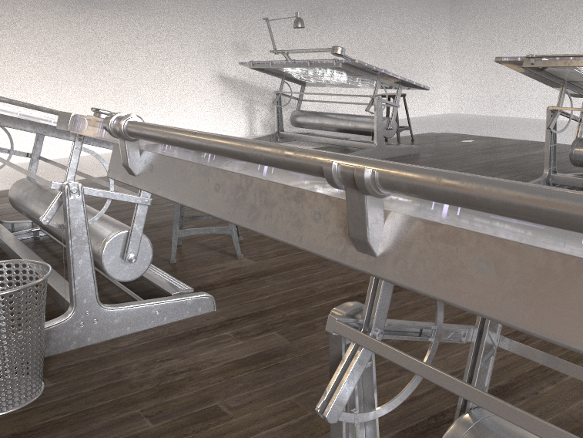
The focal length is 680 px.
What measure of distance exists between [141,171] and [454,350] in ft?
5.79

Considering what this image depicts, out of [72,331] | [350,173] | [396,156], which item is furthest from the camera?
[396,156]

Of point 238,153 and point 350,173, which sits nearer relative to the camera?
point 350,173

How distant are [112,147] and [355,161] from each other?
2.19 meters

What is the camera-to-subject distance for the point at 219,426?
1886 millimetres

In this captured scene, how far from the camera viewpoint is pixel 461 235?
0.35 metres

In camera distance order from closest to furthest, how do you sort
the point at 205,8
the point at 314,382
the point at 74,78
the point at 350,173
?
the point at 350,173 < the point at 314,382 < the point at 74,78 < the point at 205,8

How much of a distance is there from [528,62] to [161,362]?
9.46 ft

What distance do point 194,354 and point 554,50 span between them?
7.70m

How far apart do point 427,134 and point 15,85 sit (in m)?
4.44

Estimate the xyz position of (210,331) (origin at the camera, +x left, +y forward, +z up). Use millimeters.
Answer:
(292, 2521, -408)

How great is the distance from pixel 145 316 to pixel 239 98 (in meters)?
6.00

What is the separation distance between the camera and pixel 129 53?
7.45 meters

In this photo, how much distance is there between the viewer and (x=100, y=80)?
7.34 m

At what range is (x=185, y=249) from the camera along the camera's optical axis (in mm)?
3605

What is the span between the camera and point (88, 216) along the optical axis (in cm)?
284

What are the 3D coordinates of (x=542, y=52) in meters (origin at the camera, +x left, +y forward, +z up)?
(-3.30, 8.70, 2.19)

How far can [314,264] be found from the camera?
323 centimetres

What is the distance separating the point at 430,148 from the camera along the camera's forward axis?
22.1 feet

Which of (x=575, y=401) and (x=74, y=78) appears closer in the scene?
(x=575, y=401)

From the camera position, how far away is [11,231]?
395 centimetres

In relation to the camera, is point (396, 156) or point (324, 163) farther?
point (396, 156)

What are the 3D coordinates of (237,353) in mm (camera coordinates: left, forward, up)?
(179, 2329, -449)
